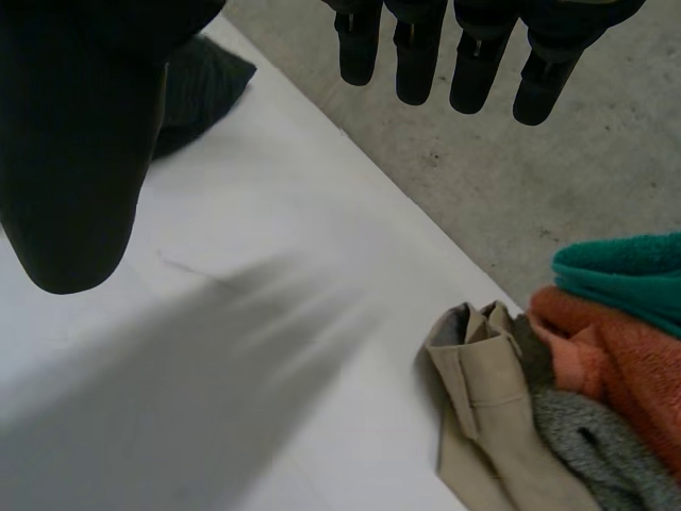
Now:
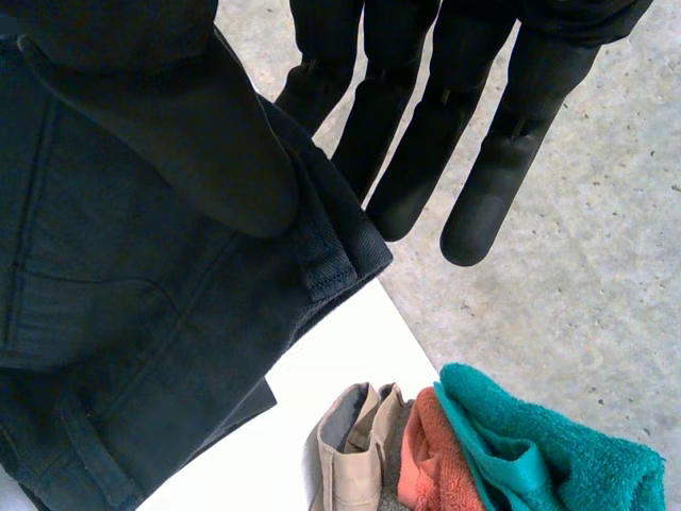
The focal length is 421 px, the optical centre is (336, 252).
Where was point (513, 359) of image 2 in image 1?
hidden
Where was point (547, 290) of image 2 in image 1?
[638, 188]
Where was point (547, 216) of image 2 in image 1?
[618, 105]
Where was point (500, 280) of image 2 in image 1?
[579, 192]
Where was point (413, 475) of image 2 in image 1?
[570, 349]
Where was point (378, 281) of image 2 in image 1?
[441, 230]
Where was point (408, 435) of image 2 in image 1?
[540, 326]
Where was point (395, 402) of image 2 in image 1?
[505, 316]
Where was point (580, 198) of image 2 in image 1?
[655, 73]
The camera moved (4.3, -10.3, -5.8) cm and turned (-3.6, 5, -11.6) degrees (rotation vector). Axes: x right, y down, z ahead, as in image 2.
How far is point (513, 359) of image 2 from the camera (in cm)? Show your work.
Same point in image 1: hidden, so can't triangulate
Depth by eye ≈ 69.5 cm
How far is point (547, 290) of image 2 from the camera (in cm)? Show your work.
Same point in image 1: (638, 188)
Lens distortion: small
Corrected for the turn = (638, 188) rotated by (3.6, -5, 11.6) degrees = (596, 221)
Shift in y = 221 - 290 = -69 px
Pixels from centre = 221 - 252 = -31 px
Depth = (focal length · move down - pixels from centre · move ahead) / shift = (421 · (-10.3) - (-31) · (-5.8)) / (-69) = (-4336.3 - 179.8) / (-69) = -4516.1 / (-69) = 65.5 cm
